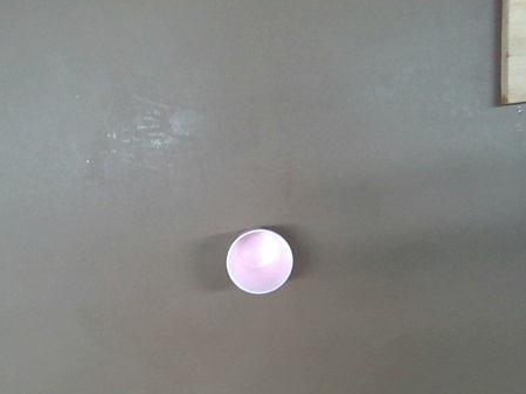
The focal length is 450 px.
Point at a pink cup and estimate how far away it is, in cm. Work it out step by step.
Pixel: (260, 257)
Opposite edges: (227, 261), (292, 261)
Size in the image = 292 - 227 = 65 px
Real size ~ 8.3 cm
Distance = focal length * real size / size in the image = 450 * 8.3 / 65 = 57.5 cm
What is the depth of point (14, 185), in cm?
60.2
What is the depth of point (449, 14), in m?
0.54
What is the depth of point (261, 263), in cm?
59.6
